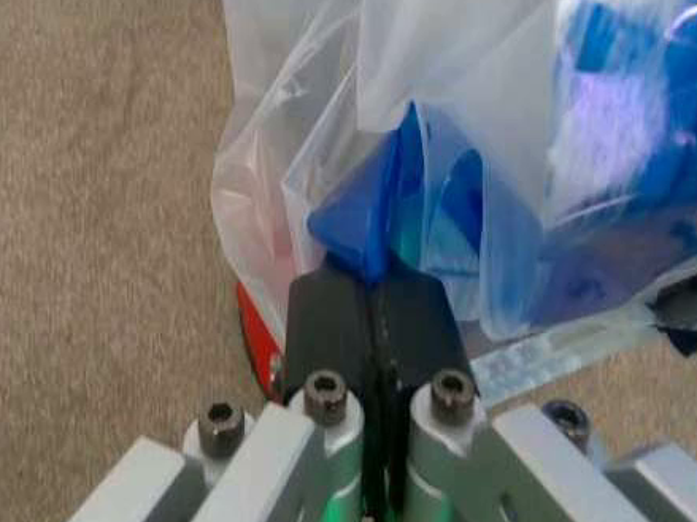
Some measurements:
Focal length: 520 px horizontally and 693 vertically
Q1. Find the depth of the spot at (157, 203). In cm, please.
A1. Estimated at 39.5 centimeters.

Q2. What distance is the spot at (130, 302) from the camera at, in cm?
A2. 35.8 centimeters, roughly.

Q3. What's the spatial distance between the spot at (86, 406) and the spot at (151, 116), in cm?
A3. roughly 19.1 centimeters

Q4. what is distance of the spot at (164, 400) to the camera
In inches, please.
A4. 13.4 inches from the camera.

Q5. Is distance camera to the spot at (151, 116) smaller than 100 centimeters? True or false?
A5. true

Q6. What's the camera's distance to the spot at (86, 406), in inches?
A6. 12.7 inches or so.

